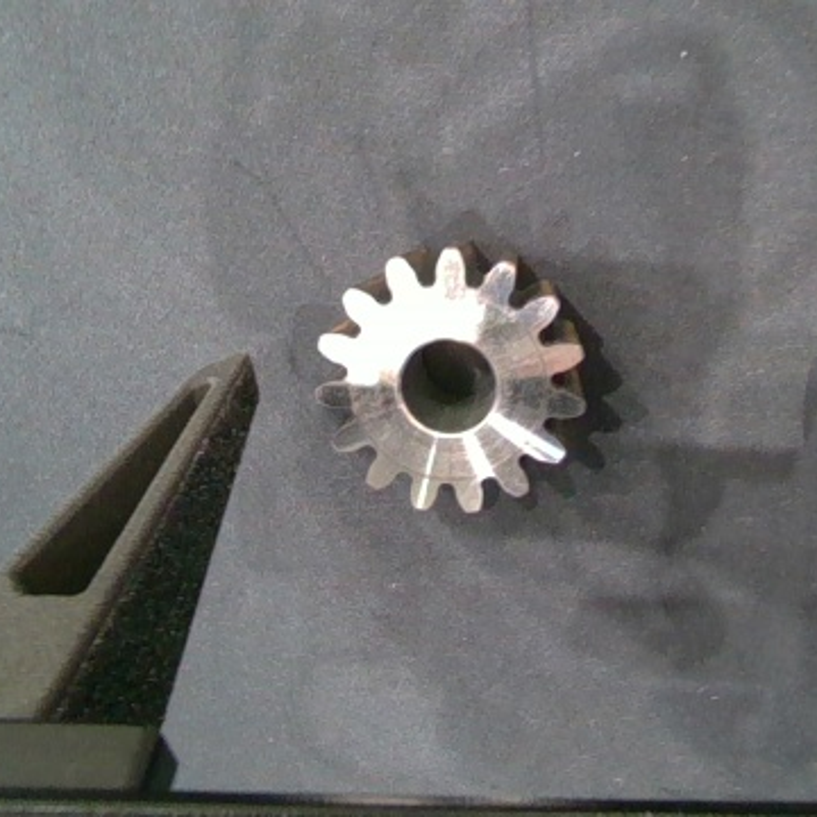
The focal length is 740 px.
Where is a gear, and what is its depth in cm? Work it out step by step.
Location: (450, 396)
Edges: (451, 248), (451, 489)
Size in the image = 489 − 248 = 241 px
Actual size ≈ 3.9 cm
Distance from the camera = focal length × actual size ÷ size in the image = 740 × 3.9 ÷ 241 = 12.0 cm
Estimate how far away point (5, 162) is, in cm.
13.5
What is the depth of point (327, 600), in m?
0.155
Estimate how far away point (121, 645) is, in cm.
7.6
